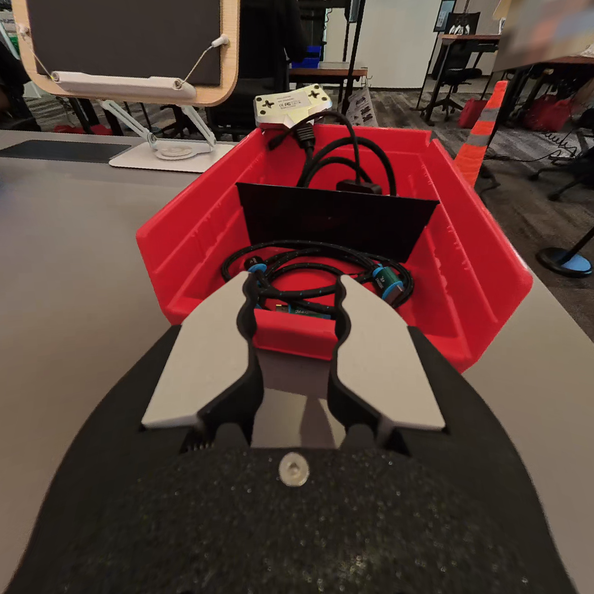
> camera to the black divider located at <334, 218> distance pls
0.261 metres
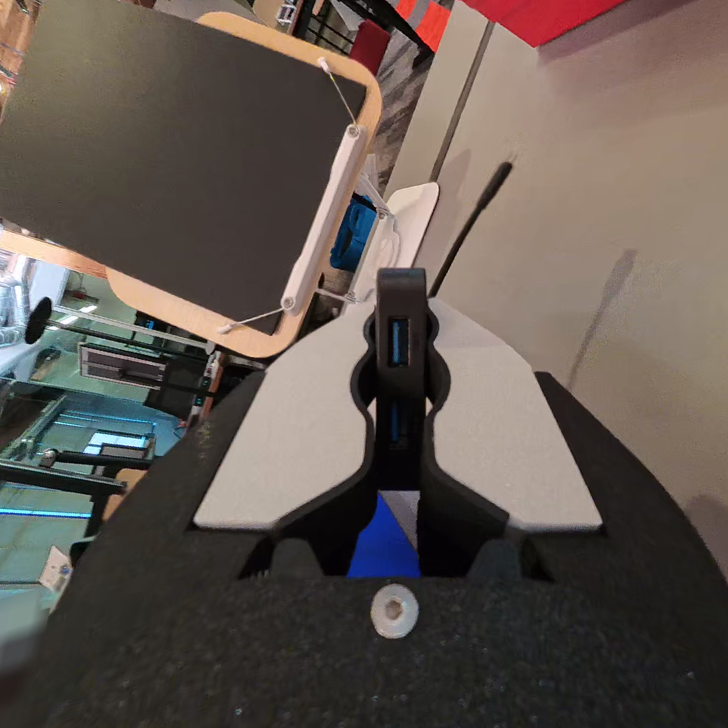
> camera to the table located at <643, 324> distance pls
0.208 metres
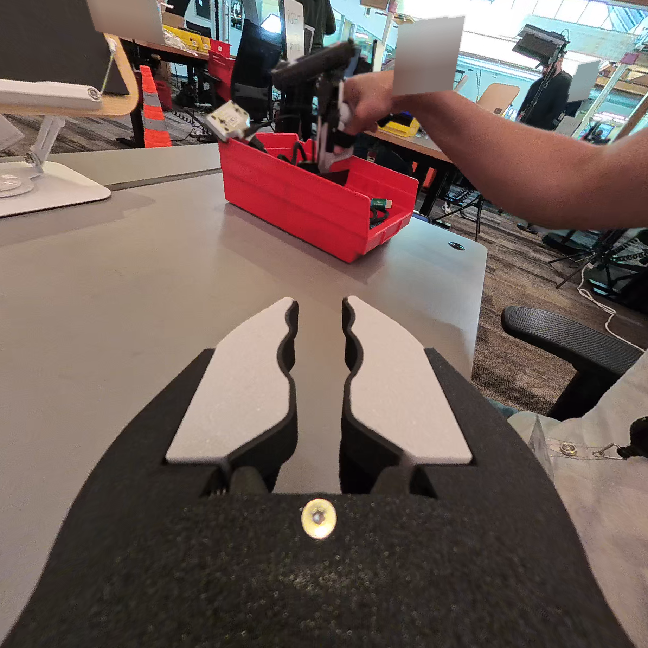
> camera to the small silver box located at <229, 121> distance pls
0.428 metres
